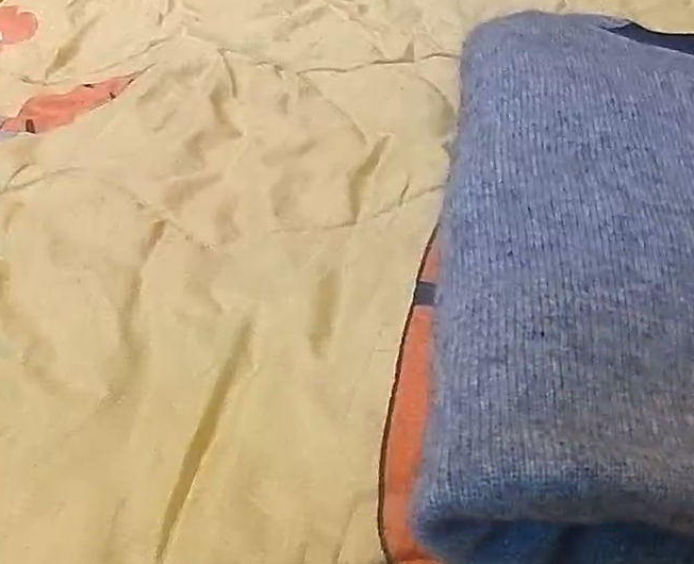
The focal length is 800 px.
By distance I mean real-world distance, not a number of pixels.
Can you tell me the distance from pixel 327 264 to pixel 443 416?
4.30 inches

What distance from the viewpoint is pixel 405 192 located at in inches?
10.87

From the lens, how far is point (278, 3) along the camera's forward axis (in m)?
0.465

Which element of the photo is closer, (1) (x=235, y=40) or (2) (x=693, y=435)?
(2) (x=693, y=435)

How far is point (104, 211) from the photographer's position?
0.281 metres

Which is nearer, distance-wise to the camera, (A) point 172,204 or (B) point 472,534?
(B) point 472,534

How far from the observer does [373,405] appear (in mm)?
193

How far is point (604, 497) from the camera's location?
12.6 centimetres

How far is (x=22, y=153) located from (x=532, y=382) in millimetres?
276

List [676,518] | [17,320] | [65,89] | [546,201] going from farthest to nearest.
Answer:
1. [65,89]
2. [17,320]
3. [546,201]
4. [676,518]

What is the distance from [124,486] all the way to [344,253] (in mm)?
103

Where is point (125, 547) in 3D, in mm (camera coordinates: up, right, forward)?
(-57, -51, 166)

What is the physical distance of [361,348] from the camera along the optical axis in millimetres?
211

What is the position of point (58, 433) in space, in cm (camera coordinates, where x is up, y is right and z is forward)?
(-3.6, -7.5, 19.4)

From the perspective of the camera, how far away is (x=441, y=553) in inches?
5.32

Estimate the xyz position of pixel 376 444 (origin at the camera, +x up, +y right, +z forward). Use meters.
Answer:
(-0.038, 0.007, 0.183)

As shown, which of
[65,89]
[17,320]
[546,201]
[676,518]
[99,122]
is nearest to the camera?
[676,518]

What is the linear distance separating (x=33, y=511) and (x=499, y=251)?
125 millimetres

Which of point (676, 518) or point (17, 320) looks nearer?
point (676, 518)

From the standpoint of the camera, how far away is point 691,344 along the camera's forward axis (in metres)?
0.159

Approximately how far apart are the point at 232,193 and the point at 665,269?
162 millimetres

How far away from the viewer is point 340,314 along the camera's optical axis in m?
0.224

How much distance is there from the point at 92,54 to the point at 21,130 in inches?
4.00
